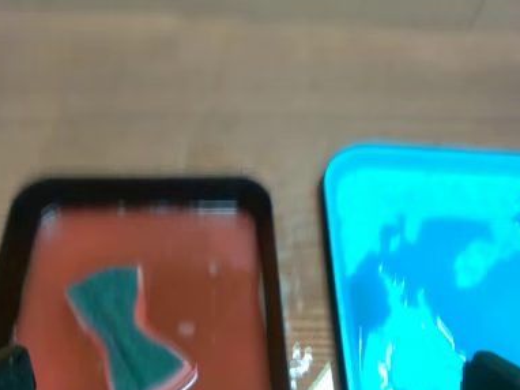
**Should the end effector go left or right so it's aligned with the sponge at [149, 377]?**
Left!

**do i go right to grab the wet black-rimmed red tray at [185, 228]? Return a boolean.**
false

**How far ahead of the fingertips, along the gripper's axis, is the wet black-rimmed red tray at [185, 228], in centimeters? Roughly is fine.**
It's 24 centimeters.

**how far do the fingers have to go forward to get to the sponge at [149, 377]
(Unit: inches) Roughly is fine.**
Roughly 5 inches ahead of the tips.

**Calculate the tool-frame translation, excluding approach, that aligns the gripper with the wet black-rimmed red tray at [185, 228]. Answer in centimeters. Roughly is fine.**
Move the gripper 5 centimeters to the left and 9 centimeters down.

